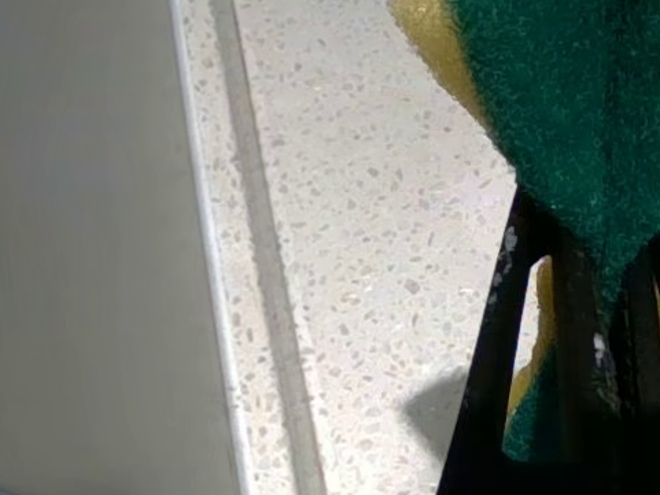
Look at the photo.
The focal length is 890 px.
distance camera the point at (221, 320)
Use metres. 0.281 m
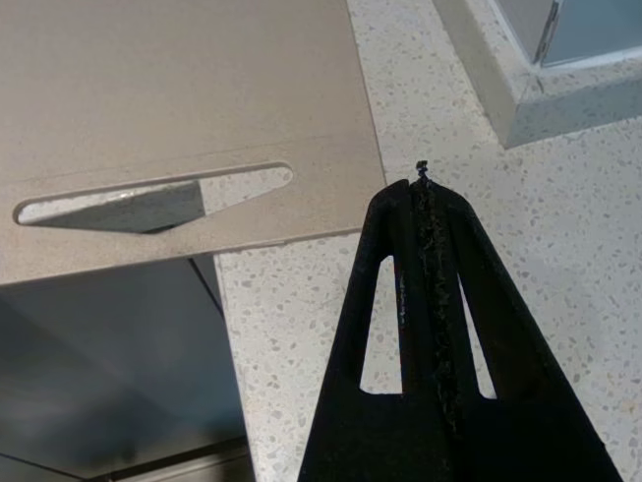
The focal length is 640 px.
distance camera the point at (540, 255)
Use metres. 0.319 m
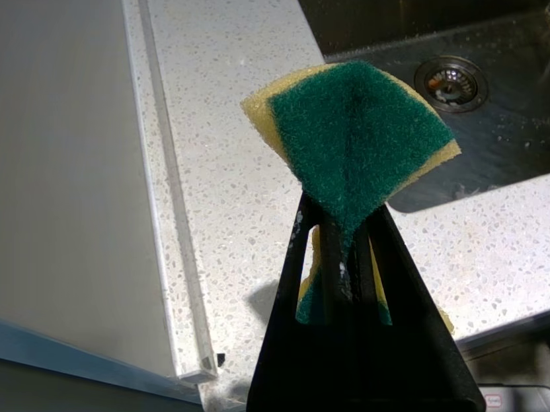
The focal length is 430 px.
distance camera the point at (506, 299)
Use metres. 0.275 m
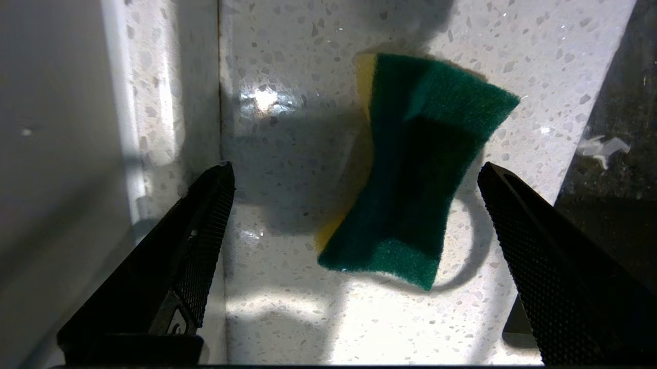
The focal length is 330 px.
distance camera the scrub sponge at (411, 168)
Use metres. 0.125 m
